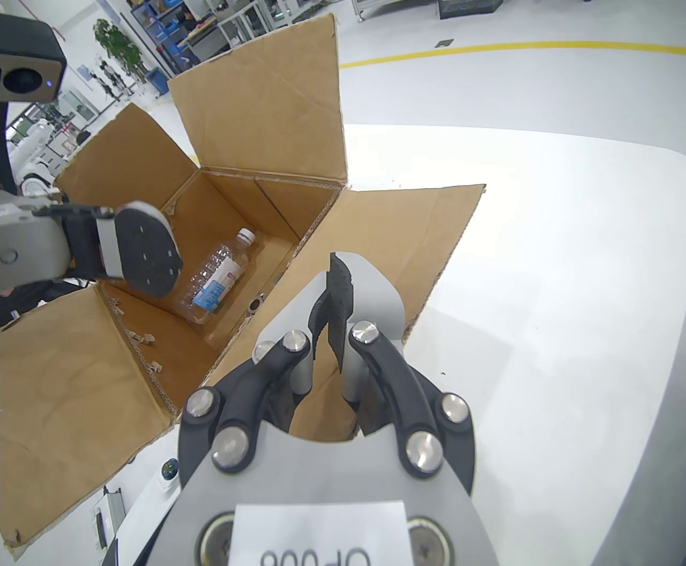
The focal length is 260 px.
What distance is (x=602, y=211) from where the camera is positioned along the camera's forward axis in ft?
0.908

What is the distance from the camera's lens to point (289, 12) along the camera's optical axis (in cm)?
355.6

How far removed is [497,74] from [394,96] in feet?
2.082

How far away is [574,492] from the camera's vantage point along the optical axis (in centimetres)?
18.4

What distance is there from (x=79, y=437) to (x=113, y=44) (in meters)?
6.953

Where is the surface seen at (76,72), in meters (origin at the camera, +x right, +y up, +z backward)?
(-4.978, 3.953, -4.454)

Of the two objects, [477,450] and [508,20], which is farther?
[508,20]

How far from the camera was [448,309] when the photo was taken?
30.0 cm

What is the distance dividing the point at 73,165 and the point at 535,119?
1.676 meters

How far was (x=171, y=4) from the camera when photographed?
3.827m

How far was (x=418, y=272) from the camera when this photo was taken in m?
0.135

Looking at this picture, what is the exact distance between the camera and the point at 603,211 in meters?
0.276

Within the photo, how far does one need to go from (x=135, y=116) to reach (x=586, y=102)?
176.5cm

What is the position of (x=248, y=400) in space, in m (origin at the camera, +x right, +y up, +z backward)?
(-0.022, -0.033, -0.067)

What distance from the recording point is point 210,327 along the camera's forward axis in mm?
442

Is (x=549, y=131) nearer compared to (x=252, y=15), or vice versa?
(x=549, y=131)

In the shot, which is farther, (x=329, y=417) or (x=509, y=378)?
(x=509, y=378)
